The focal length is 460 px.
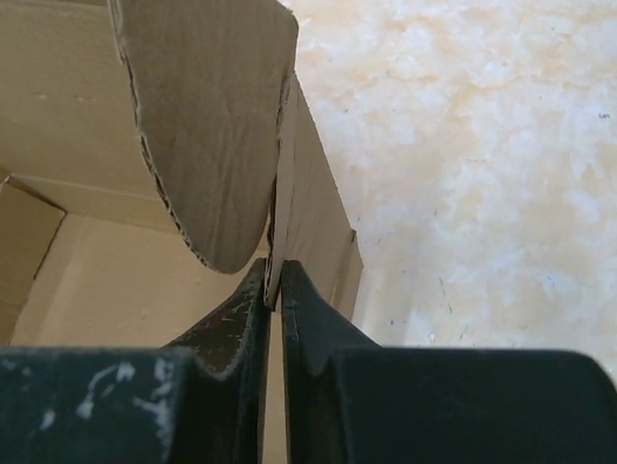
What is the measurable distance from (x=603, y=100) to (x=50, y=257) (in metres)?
0.437

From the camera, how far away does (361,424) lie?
0.034 m

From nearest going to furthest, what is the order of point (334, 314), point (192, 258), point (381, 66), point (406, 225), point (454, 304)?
point (334, 314)
point (454, 304)
point (406, 225)
point (192, 258)
point (381, 66)

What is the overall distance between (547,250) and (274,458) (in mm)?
220

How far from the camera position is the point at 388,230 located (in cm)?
32.6

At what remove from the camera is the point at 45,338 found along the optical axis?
0.344m

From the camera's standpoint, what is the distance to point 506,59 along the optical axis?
35.2 cm

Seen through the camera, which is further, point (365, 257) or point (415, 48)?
point (415, 48)

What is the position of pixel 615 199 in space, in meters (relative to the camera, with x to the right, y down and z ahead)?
(0.201, -0.021, 0.308)

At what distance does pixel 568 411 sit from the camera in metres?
0.034

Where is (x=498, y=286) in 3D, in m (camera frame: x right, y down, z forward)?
(0.122, 0.035, 0.303)

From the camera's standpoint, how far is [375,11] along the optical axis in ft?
1.264

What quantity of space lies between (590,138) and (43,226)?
413 mm

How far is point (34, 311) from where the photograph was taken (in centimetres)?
35.2

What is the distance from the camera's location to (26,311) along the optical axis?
0.352m

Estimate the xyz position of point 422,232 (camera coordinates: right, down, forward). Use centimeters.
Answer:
(7.8, 0.0, 32.1)

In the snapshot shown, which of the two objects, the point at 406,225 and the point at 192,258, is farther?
the point at 192,258

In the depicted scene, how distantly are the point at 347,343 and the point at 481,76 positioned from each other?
1.065 feet

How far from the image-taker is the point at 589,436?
1.28 inches

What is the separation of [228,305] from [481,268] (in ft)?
0.794

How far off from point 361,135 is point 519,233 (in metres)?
0.131

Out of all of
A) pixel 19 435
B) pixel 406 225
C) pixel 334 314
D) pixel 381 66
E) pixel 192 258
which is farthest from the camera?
pixel 381 66
